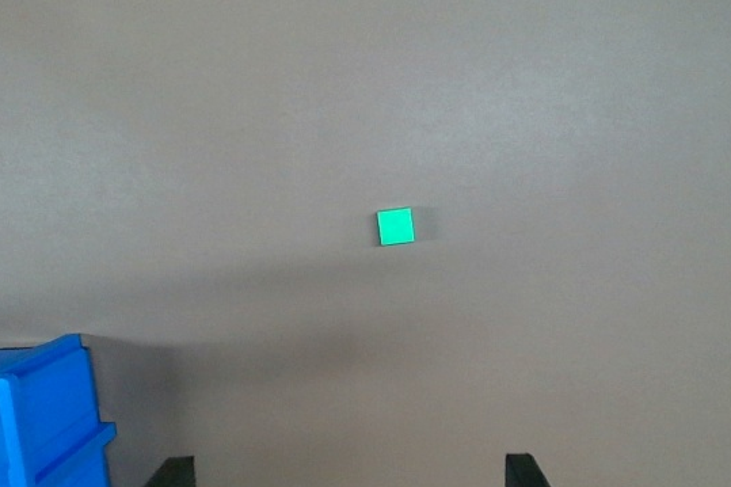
narrower than 20 mm, the green cube at 396,223? Answer yes or no.

no

